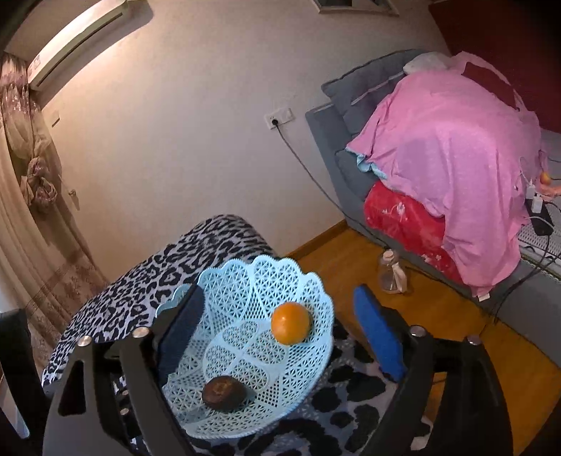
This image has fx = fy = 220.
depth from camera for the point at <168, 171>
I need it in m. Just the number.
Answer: 1.122
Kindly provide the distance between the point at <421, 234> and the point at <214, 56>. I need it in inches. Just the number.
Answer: 58.4
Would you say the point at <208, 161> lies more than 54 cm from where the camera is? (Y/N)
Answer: Y
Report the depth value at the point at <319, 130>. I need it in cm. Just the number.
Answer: 123.4
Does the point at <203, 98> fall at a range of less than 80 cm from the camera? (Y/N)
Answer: N
